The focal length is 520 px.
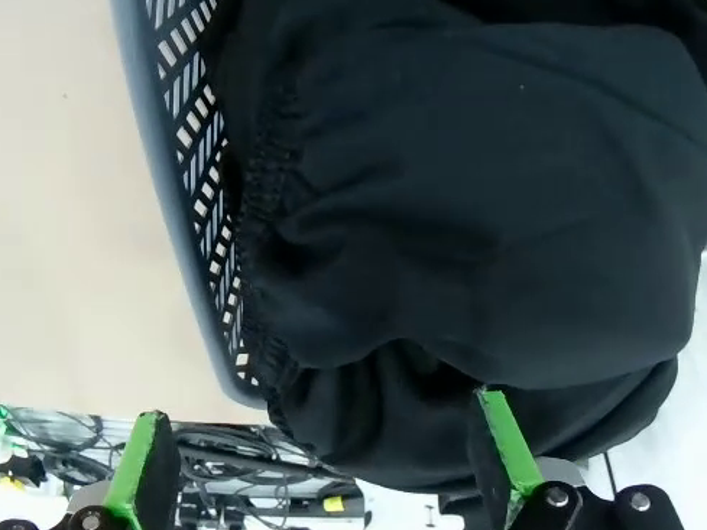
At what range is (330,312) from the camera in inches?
6.05

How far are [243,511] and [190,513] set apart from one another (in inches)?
4.76

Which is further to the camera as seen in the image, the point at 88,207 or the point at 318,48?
the point at 88,207

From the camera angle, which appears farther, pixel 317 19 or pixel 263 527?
pixel 263 527

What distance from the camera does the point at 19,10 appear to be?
237 mm

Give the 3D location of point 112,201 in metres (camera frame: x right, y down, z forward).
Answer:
(-0.167, -0.045, 0.338)

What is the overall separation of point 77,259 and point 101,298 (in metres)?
0.046

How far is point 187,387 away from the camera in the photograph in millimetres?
501

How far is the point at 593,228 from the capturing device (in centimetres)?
14.1

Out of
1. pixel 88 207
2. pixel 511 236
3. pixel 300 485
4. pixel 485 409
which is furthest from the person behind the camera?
pixel 300 485

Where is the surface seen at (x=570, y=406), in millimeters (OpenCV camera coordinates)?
(77, 50, 172)

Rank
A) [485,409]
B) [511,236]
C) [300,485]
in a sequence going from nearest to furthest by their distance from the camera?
1. [485,409]
2. [511,236]
3. [300,485]

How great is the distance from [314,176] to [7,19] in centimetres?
24.3

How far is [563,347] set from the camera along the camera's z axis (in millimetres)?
142

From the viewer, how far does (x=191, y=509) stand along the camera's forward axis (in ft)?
3.351

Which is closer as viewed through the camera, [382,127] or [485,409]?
[485,409]

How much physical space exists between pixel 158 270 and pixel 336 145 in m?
0.280

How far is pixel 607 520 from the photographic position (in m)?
0.087

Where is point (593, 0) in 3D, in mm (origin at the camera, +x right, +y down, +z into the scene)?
(107, -119, 198)

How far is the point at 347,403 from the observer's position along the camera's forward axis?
186 mm

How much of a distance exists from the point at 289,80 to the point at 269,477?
0.950 meters

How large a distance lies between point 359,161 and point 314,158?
0.045 feet

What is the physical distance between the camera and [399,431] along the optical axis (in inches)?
7.15
